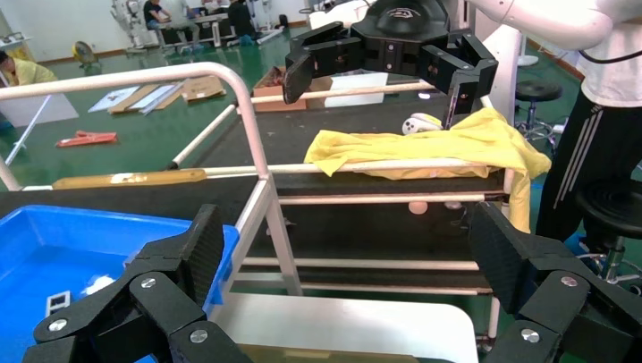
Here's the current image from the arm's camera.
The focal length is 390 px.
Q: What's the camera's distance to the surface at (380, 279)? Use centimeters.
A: 147 centimeters
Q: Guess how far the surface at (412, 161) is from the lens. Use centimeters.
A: 104 centimeters
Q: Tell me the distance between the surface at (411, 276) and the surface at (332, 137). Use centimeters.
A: 60 centimeters
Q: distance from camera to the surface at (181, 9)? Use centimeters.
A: 638 centimeters
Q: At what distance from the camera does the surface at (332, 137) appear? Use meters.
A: 1.34 meters
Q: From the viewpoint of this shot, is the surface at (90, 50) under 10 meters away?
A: yes
